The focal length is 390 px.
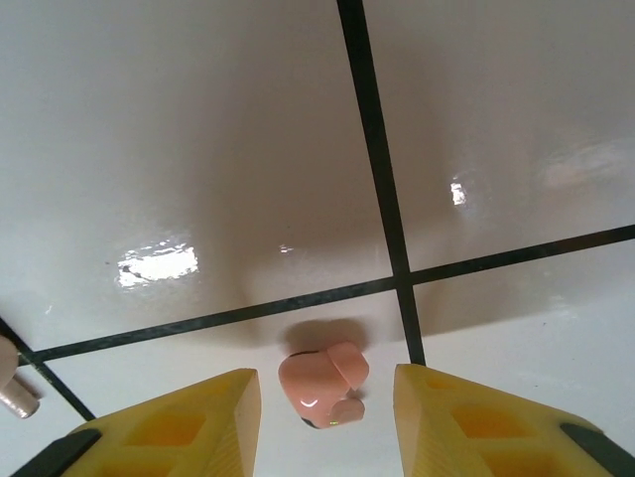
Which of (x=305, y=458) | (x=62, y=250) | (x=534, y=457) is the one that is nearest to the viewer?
(x=534, y=457)

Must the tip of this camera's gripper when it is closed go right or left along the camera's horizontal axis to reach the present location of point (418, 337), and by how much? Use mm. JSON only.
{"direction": "right", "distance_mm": 24}

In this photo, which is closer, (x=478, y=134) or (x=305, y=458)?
(x=478, y=134)

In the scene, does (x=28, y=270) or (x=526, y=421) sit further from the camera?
(x=28, y=270)

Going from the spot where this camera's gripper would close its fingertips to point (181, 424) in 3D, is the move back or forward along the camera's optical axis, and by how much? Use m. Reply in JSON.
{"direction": "back", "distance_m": 0.022}

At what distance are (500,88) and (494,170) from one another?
0.015 meters

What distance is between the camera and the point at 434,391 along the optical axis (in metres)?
0.075

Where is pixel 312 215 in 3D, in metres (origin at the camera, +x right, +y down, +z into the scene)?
(-0.001, -0.006, 0.082)

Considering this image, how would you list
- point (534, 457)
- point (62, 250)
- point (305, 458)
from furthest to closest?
point (305, 458), point (62, 250), point (534, 457)

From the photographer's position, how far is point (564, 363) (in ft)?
0.351

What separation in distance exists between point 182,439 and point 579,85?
0.311 feet

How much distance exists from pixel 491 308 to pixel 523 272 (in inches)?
0.47

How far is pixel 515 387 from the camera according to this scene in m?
0.112

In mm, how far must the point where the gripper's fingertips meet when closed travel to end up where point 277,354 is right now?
17

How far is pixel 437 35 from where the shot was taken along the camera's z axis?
0.209 ft

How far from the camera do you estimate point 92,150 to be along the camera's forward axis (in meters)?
0.074

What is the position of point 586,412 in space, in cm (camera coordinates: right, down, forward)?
(8.3, 5.2, 11.9)

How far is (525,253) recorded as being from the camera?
8.7cm

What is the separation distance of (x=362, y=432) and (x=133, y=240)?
0.090 metres

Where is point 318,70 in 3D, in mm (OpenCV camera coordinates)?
(0, -29, 66)

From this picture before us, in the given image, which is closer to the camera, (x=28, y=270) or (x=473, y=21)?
(x=473, y=21)

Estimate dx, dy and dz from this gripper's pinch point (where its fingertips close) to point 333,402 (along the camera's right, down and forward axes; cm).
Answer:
(0.2, 0.4, 0.2)

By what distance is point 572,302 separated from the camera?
95 millimetres

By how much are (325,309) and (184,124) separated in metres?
0.052

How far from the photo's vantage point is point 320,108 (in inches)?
2.75

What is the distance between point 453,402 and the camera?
0.070 meters

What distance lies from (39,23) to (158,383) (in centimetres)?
8.9
